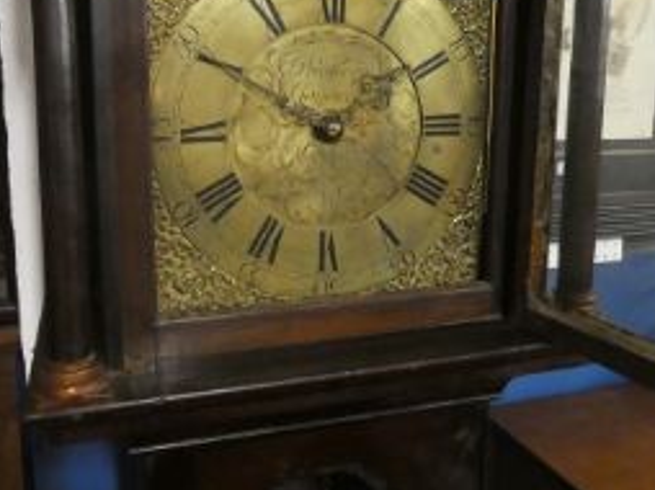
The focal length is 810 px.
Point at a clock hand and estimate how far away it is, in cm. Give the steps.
Location: (261, 91)
Edge pixels: (197, 52), (318, 122)
Size in pixels = √((318 − 197)² + (122 − 52)²) = 140 px
Physical size ≈ 11.0 cm
Depth = focal length × physical size ÷ size in pixels = 810 × 11.0 ÷ 140 = 63.6 cm
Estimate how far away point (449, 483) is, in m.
0.735
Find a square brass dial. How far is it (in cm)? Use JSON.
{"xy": [313, 117], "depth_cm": 63.6}
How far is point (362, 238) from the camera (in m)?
0.667
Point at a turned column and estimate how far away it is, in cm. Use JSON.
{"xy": [58, 117], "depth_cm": 56.1}
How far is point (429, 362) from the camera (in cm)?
63.6
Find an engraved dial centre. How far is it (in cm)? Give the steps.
Location: (326, 127)
Edge pixels: (303, 223), (349, 29)
Size in pixels = √((349 − 303)² + (223 − 29)²) = 199 px
Physical size ≈ 15.8 cm
Depth = focal length × physical size ÷ size in pixels = 810 × 15.8 ÷ 199 = 64.3 cm
